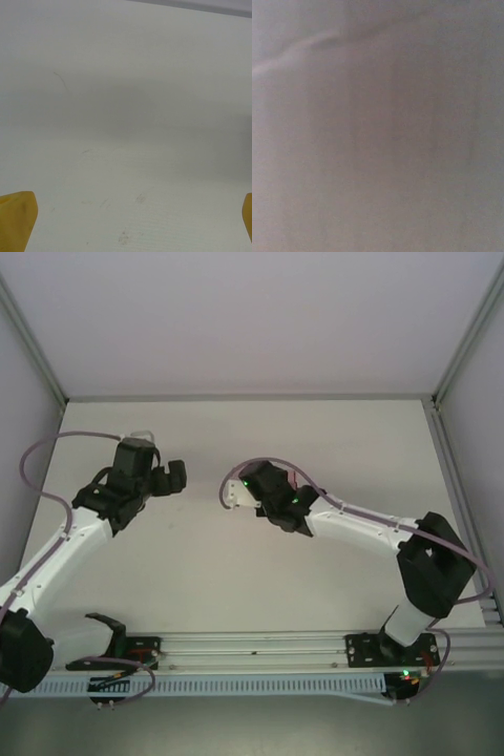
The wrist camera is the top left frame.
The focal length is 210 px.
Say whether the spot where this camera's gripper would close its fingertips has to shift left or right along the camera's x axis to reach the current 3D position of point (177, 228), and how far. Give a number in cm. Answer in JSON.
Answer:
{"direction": "right", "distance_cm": 6.1}

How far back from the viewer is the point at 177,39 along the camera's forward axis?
0.40 metres

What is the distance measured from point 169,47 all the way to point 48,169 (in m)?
0.30

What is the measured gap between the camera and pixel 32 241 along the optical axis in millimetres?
254

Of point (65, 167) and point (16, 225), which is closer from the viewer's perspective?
point (16, 225)

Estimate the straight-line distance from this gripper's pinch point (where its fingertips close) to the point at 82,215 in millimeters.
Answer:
203

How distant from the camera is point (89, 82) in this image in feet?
1.13

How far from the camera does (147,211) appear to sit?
27.4 centimetres

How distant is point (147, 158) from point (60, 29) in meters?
0.29

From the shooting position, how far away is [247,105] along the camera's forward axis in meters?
0.35

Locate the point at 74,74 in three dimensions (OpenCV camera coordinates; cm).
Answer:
(-8.7, -8.7, 35.0)

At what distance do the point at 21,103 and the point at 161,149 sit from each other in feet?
0.75

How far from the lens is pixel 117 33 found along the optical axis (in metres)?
0.39

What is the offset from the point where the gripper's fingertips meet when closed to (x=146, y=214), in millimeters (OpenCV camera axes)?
(21, 84, 179)

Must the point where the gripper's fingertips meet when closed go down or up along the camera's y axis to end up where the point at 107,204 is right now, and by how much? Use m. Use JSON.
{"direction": "down", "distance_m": 0.070}

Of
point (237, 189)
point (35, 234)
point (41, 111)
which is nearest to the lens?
point (35, 234)

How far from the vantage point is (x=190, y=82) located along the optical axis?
0.36 m

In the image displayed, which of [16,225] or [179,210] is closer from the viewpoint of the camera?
[16,225]

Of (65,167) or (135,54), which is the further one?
(135,54)

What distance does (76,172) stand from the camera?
0.29 m

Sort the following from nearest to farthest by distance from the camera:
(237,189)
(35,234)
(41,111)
(35,234) < (237,189) < (41,111)

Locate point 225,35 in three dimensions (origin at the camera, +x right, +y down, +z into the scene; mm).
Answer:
(203, -186, 408)

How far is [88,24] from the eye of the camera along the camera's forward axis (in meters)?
0.40

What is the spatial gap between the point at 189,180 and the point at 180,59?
0.720 feet

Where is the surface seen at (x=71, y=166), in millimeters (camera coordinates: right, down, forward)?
(-76, 57, 292)

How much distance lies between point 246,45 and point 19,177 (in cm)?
46.5

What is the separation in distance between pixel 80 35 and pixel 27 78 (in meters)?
0.12
